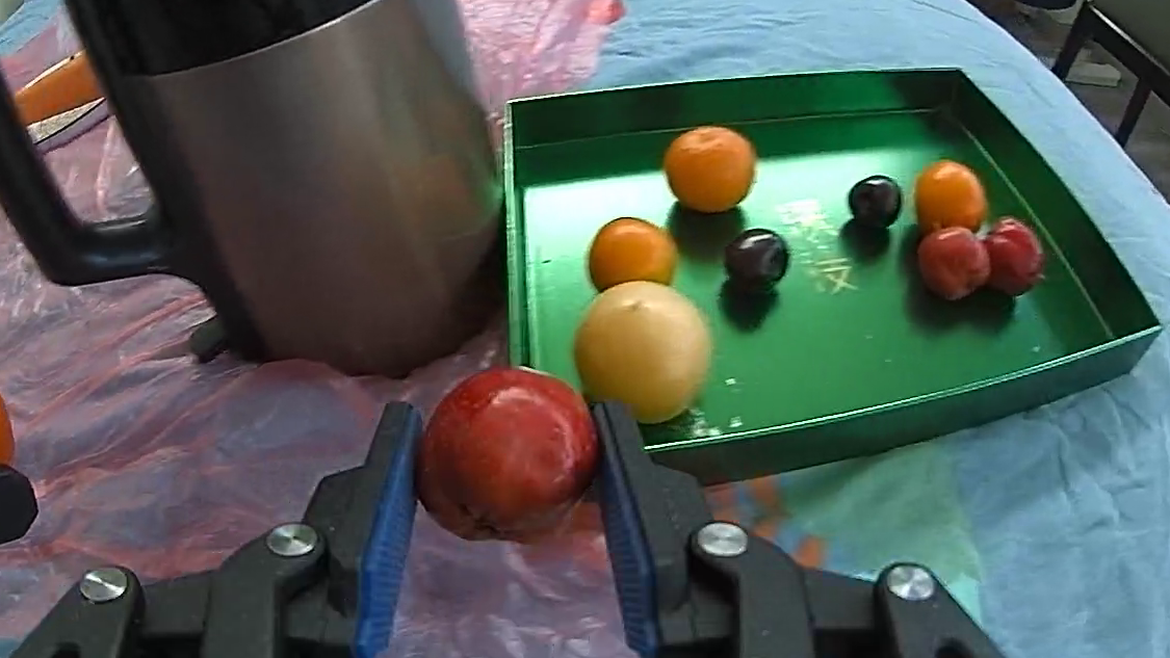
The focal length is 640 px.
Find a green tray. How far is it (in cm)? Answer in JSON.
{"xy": [849, 364], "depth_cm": 23.2}
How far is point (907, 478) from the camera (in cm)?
19.3
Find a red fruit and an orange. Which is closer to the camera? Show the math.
Red fruit: pixel (509, 453), depth ~ 9.8 cm
Orange: pixel (710, 162), depth ~ 28.4 cm
Comparison: 9.8 < 28.4
Answer: red fruit
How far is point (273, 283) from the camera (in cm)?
23.5
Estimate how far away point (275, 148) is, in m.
0.192
